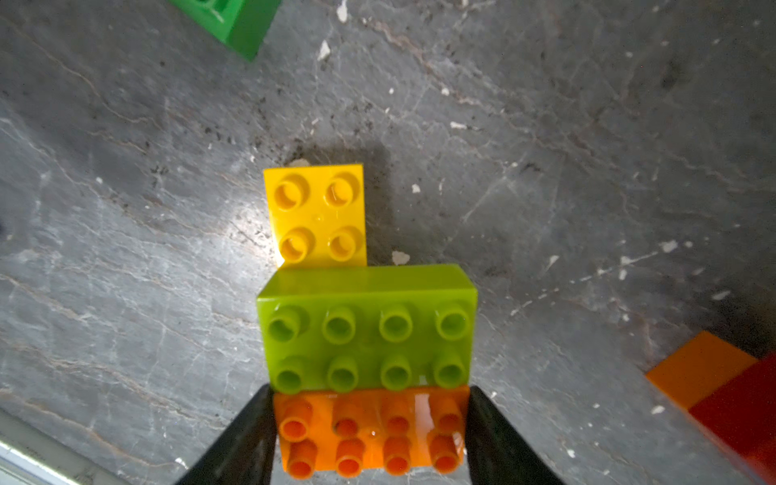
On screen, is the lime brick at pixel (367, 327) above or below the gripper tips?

above

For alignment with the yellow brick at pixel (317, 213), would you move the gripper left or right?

left

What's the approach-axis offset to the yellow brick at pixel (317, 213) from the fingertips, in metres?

0.021 m

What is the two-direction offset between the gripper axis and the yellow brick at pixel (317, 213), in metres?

left by 0.019 m, then up by 0.056 m

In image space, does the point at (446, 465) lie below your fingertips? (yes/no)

yes

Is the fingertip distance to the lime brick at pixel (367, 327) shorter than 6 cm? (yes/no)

yes

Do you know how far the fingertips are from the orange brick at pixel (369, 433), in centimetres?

1.0 cm

